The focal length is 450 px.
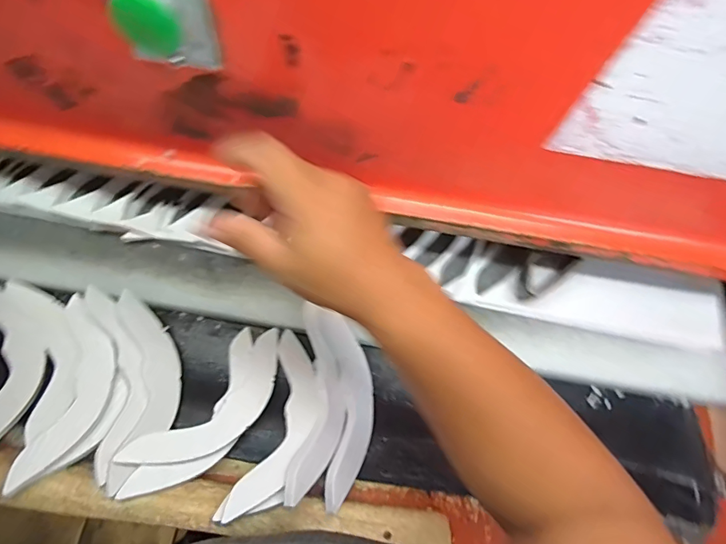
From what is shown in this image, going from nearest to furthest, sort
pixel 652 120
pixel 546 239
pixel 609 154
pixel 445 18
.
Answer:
pixel 445 18, pixel 652 120, pixel 609 154, pixel 546 239

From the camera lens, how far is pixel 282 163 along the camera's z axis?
0.843 feet

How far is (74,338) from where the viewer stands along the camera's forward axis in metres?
0.459

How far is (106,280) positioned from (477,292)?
0.403m

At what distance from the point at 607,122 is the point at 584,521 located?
0.257 meters

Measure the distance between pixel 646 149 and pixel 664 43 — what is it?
0.328 ft

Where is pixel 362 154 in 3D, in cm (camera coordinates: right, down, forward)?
(-0.1, -10.2, 39.2)

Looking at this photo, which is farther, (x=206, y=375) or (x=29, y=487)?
(x=206, y=375)

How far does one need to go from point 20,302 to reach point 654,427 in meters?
0.702

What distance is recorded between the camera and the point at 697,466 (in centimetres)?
49.8

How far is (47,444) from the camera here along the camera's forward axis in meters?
0.396

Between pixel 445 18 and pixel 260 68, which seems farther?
pixel 260 68

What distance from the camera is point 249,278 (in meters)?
0.485

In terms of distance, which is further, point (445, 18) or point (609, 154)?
point (609, 154)

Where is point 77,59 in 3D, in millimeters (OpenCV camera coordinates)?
(-217, -162, 332)

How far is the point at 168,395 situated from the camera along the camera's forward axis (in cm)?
44.6

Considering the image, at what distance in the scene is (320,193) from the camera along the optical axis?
0.857 ft

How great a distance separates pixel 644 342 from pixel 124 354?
1.833 feet

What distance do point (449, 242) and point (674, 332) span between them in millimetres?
264

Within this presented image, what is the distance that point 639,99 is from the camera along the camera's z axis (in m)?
0.299

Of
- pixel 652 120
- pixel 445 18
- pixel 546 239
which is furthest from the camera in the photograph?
pixel 546 239

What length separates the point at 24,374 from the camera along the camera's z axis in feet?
1.424

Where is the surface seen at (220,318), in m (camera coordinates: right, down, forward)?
(-0.159, 0.052, 0.495)
